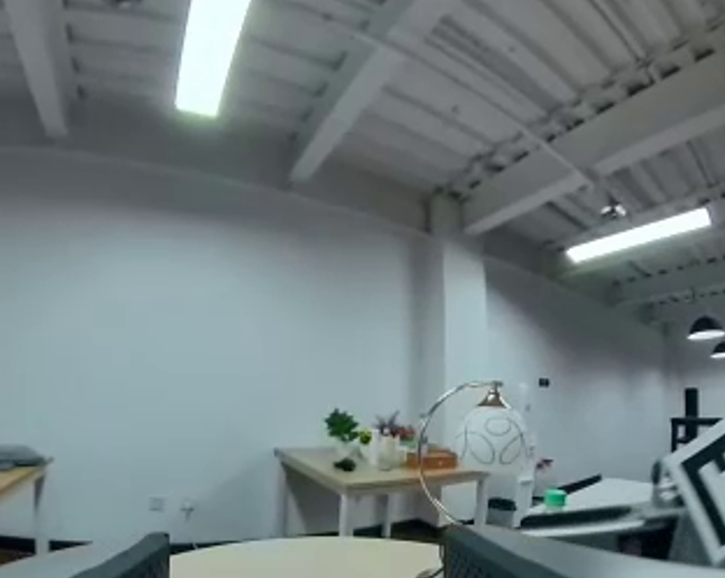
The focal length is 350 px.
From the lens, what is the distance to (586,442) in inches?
173.38

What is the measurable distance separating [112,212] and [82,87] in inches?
36.20

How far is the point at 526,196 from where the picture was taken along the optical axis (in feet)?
9.327

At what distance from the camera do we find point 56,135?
182.5 cm

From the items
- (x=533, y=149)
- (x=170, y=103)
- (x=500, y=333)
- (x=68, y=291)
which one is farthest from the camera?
(x=500, y=333)

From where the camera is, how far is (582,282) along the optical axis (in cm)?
502.0

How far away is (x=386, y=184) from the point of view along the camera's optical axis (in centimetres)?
325.4

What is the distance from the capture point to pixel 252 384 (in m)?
2.257

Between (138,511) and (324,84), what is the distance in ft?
9.961

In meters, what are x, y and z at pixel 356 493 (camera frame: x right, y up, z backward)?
(-0.007, -0.894, -1.372)

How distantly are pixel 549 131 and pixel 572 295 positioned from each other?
3.015 m

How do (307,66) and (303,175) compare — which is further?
(303,175)

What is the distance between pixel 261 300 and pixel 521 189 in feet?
7.509

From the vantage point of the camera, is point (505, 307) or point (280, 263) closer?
point (280, 263)

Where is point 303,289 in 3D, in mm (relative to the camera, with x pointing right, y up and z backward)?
(-442, 7, -2625)

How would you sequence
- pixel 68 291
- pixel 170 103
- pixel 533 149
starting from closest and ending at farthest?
1. pixel 68 291
2. pixel 170 103
3. pixel 533 149

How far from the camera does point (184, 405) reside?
1987 mm

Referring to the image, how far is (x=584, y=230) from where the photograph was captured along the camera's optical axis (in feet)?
13.066

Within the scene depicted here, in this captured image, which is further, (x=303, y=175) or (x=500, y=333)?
(x=500, y=333)

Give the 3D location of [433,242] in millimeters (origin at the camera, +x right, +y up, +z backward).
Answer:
(658, 438, -3317)

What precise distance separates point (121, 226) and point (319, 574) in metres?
2.347

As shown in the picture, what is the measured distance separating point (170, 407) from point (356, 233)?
199.4 cm

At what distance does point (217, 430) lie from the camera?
2054 millimetres
